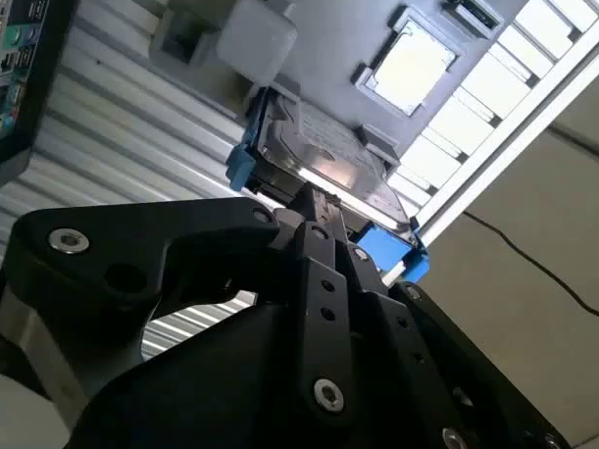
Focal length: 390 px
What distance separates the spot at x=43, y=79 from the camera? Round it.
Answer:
30 centimetres.
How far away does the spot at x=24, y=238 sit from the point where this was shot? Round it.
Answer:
7 centimetres.
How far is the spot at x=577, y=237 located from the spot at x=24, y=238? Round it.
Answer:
165 centimetres.
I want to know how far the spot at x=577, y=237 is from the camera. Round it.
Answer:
135 centimetres.
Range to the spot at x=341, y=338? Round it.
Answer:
8 centimetres.
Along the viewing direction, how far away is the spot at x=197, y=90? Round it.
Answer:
31 centimetres.
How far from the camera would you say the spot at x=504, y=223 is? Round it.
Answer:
132 centimetres.
